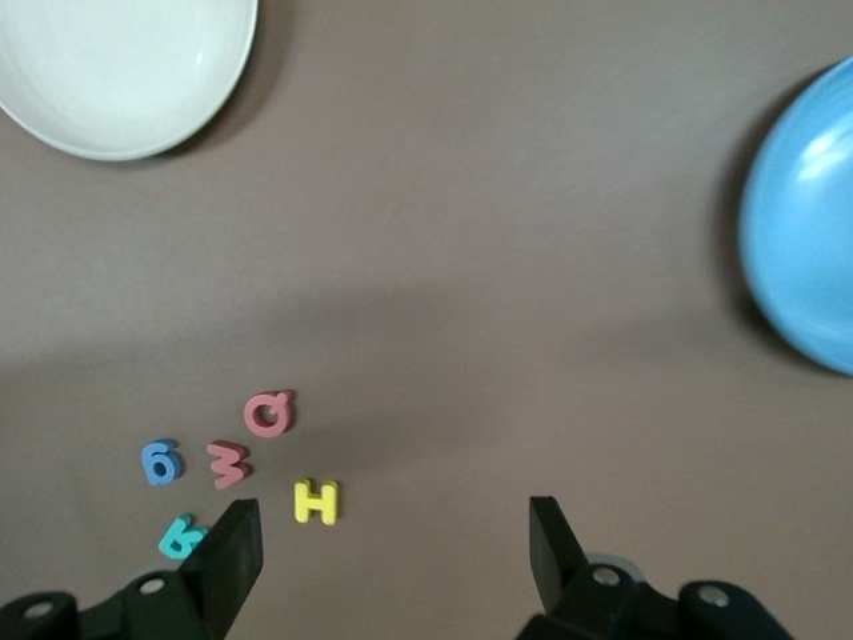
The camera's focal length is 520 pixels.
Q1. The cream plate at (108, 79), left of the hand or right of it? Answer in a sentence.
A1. Aligning the TCP with the cream plate at (108, 79) requires a shift to the left.

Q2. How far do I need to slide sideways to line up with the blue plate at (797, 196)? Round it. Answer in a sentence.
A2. The TCP must translate sideways to align with the blue plate at (797, 196), by 23 cm to the right.

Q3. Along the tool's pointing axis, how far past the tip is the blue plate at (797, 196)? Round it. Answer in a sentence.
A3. Moving straight along its axis, the tool tip reaches the level of the blue plate at (797, 196) after 16 cm.

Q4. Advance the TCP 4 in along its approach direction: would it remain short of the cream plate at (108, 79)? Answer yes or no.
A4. yes

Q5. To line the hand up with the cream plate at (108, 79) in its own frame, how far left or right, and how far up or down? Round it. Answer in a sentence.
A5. It's 20 cm to the left and 20 cm up in the gripper's frame.

